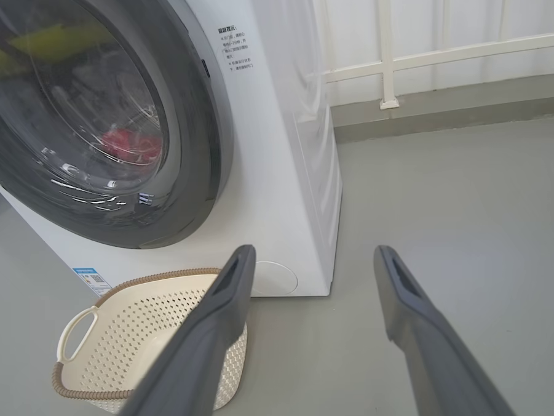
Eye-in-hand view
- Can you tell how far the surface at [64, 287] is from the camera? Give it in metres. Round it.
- I'd estimate 0.85 m.
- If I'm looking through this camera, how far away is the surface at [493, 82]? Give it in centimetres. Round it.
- Around 97 cm.
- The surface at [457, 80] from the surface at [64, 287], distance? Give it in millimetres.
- I get 1384 mm.
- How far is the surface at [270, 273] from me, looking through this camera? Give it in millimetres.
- Depth: 540 mm.
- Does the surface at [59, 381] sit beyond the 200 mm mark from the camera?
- Yes
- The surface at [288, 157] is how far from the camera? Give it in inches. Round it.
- I'd say 15 in.
